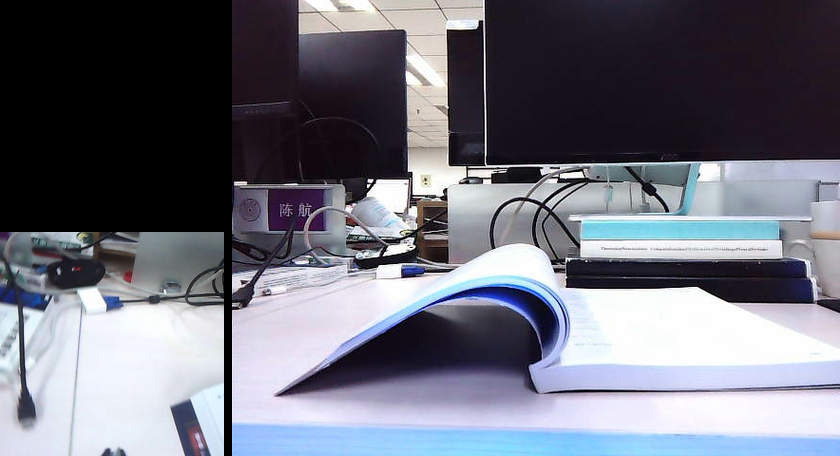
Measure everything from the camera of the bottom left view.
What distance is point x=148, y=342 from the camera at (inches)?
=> Roughly 20.7 in.
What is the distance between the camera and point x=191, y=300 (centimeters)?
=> 64.3 cm from the camera.
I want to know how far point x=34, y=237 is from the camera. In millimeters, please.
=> About 611 mm from the camera.
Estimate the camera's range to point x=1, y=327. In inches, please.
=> Roughly 18.8 in from the viewpoint.
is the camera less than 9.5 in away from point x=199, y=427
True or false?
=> False.
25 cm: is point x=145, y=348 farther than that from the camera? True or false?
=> True.
